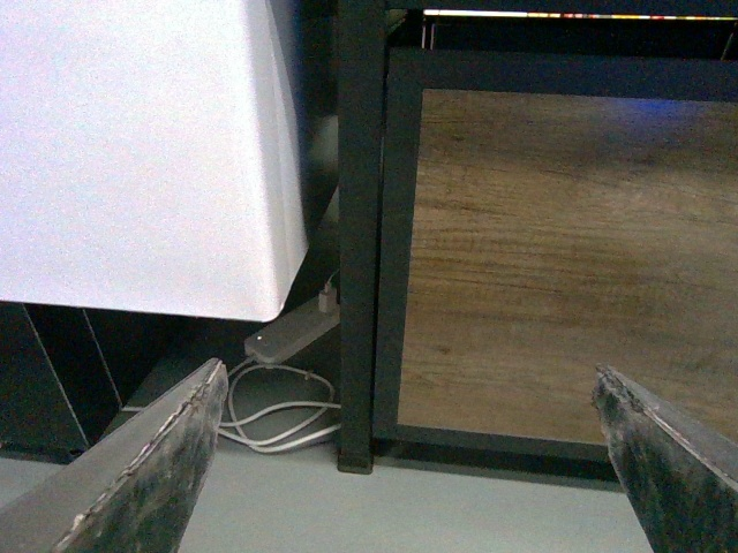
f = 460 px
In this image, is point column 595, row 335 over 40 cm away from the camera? Yes
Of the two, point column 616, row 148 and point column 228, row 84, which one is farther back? Point column 616, row 148.
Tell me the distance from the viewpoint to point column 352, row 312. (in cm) I'd estimate 50.6 cm.
